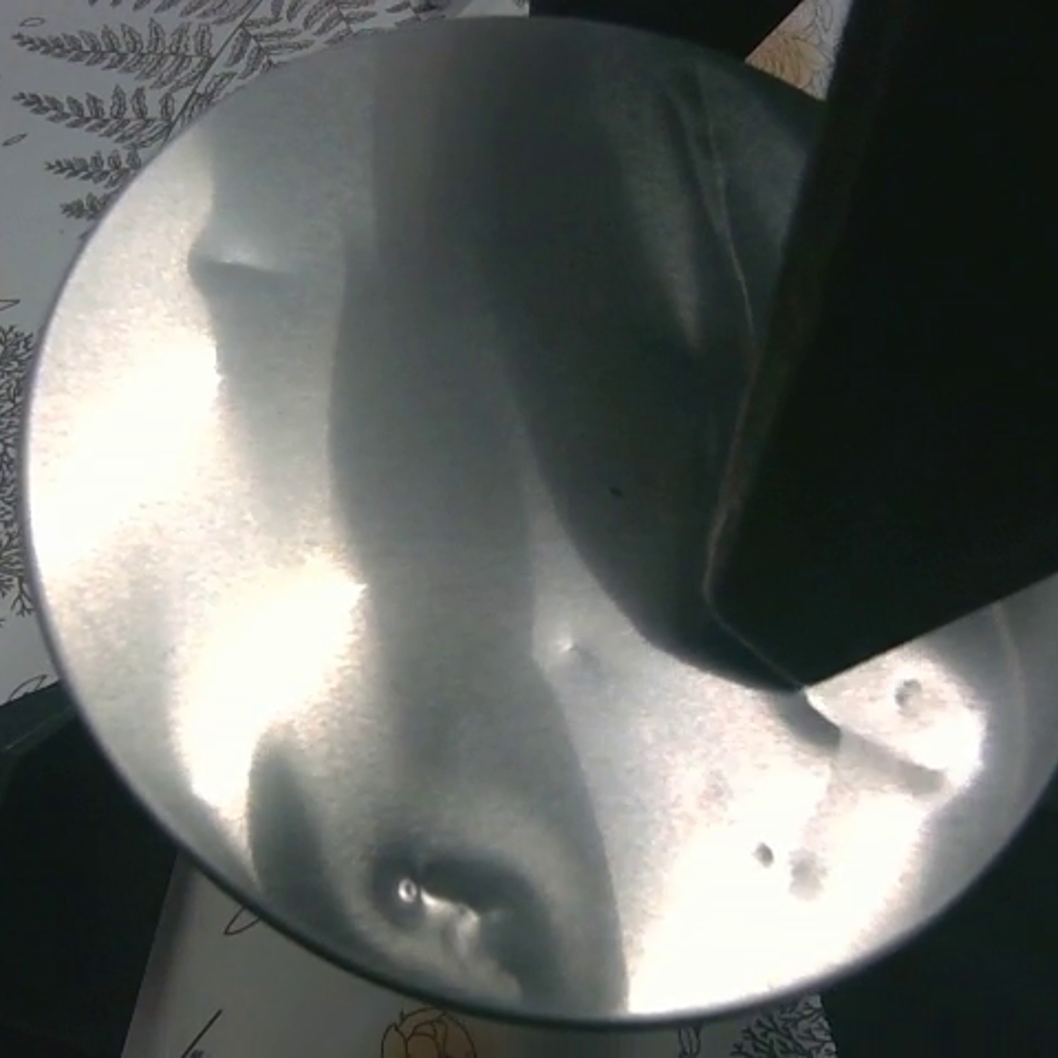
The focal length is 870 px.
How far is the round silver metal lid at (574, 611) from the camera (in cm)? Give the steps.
True size ≈ 7.8 cm
Edge pixels: (251, 89), (806, 987)
Size in the image = √((806 - 251)² + (987 - 89)²) = 1056 px
Depth = focal length · true size / size in the image = 870 · 7.8 / 1056 = 6.4 cm
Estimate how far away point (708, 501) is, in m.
0.064
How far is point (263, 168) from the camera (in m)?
0.069
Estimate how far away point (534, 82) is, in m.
0.074
